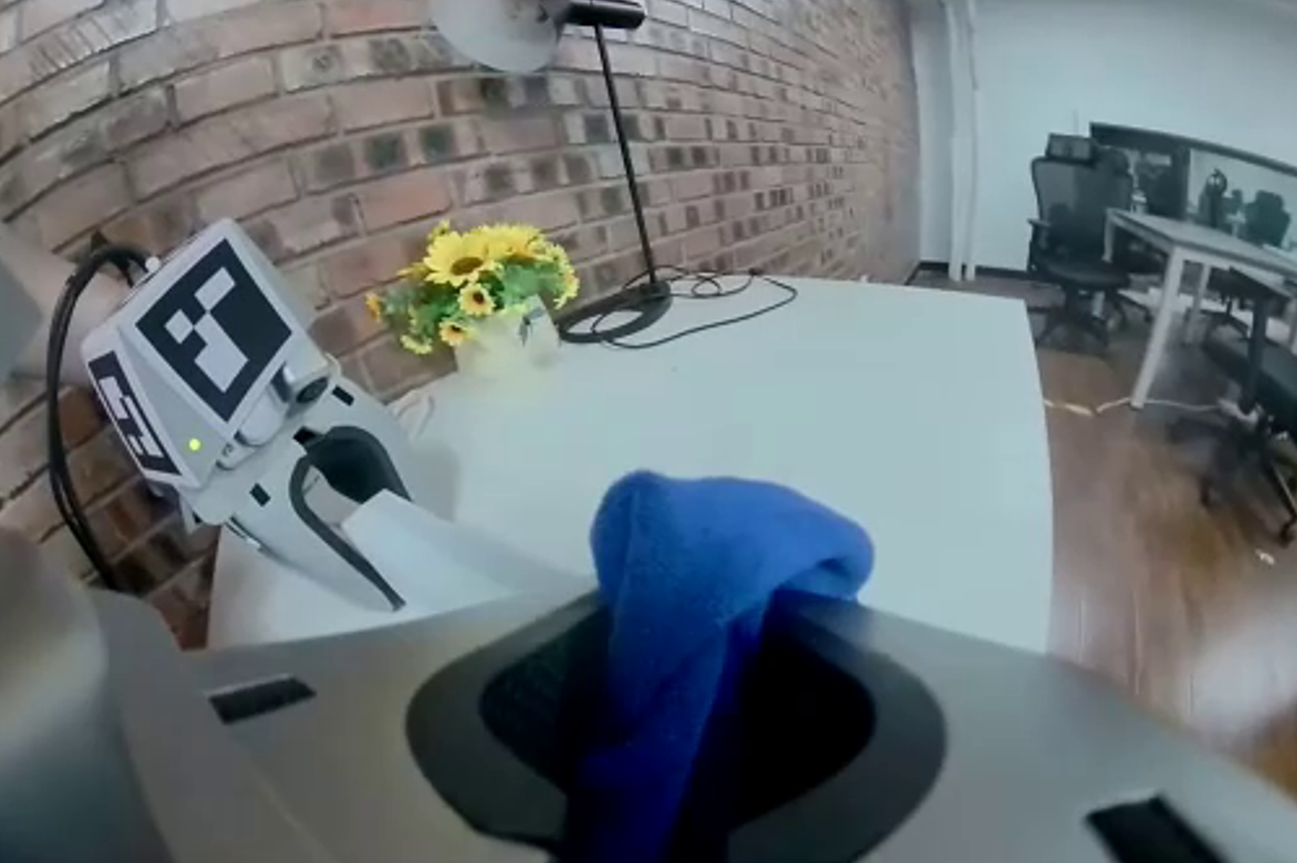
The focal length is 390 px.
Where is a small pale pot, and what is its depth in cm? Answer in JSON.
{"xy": [510, 339], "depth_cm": 41.9}
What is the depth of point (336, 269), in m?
0.349
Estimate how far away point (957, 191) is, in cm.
256.9
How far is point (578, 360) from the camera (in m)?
0.449
